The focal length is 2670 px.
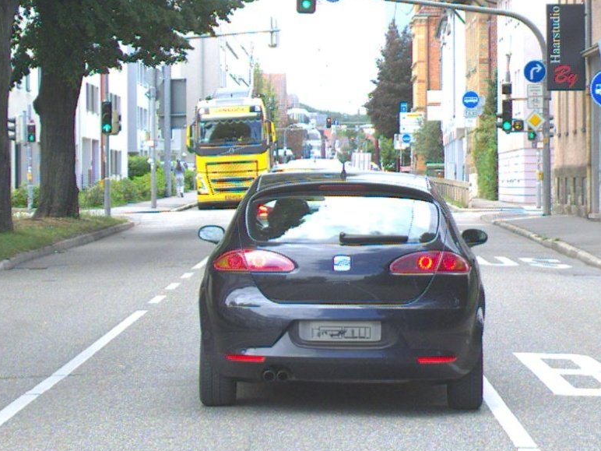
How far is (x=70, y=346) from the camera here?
71.4 feet

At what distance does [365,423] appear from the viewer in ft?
49.6

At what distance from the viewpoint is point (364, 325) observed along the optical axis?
15204 millimetres

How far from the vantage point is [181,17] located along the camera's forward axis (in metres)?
58.6

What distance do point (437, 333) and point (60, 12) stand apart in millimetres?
42312

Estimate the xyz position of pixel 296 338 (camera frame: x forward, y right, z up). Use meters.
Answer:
(15.21, -0.02, -0.64)

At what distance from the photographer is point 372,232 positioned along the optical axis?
15.9 m

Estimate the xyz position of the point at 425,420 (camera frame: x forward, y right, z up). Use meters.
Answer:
(15.49, 0.73, -1.12)

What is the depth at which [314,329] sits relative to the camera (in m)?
15.3

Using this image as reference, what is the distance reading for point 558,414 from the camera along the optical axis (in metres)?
16.0

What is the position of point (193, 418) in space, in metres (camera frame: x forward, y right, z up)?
(15.54, -0.62, -1.11)

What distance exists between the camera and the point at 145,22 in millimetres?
61811

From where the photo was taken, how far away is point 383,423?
49.7 ft
